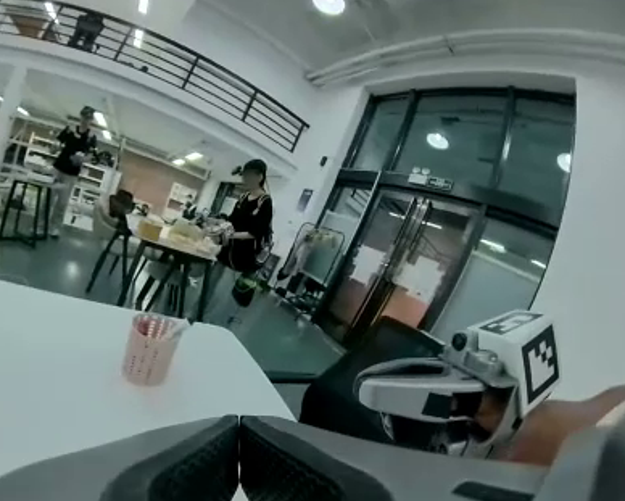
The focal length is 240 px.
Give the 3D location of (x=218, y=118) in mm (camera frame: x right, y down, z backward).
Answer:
(-1544, -2452, -4021)

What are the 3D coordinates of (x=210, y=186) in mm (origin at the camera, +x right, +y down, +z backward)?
(-2494, -1718, -5817)

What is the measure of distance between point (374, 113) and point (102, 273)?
5539 mm

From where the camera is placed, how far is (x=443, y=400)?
0.171 meters

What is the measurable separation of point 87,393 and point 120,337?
0.568ft

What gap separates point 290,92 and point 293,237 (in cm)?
323.1

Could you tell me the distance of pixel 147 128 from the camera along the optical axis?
4.579 meters

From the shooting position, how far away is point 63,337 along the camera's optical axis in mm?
262

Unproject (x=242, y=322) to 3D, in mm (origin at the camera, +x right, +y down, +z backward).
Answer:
(-826, 876, -2772)

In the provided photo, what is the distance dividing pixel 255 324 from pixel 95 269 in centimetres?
195.9

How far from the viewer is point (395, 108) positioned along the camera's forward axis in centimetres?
465.4

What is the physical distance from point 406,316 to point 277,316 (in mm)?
1844

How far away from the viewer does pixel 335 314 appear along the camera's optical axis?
3.941 m

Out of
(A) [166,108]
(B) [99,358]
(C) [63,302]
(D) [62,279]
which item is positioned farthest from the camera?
(A) [166,108]

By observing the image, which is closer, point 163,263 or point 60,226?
point 163,263

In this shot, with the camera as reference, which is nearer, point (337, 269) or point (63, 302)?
point (63, 302)

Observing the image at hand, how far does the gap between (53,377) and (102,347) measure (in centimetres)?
12.1

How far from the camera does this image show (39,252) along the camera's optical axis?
158.3 cm

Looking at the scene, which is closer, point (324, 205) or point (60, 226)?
point (60, 226)

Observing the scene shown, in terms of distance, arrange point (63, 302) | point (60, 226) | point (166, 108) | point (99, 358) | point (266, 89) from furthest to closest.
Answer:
point (266, 89), point (166, 108), point (60, 226), point (63, 302), point (99, 358)

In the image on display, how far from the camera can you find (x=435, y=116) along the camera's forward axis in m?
4.016

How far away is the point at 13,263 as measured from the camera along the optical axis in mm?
1149

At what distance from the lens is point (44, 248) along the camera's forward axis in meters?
1.702
